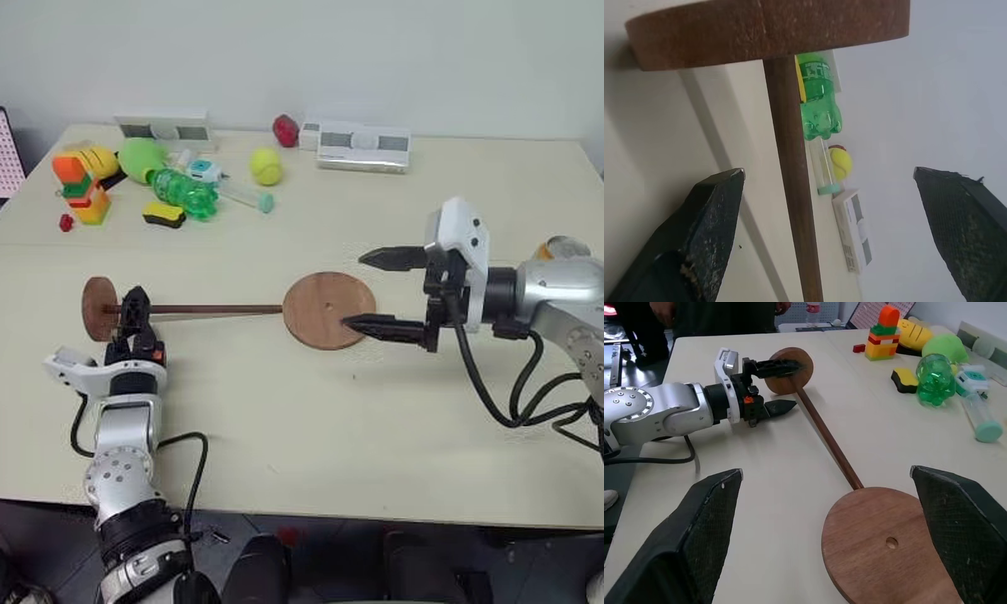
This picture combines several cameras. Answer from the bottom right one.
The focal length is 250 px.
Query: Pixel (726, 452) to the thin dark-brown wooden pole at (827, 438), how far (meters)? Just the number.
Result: 0.150
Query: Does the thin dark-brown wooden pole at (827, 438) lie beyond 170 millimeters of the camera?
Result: yes
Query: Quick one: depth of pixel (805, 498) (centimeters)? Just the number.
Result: 30.6
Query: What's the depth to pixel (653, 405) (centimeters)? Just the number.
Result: 28.3
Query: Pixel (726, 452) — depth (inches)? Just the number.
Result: 13.9
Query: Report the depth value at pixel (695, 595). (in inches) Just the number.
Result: 2.4
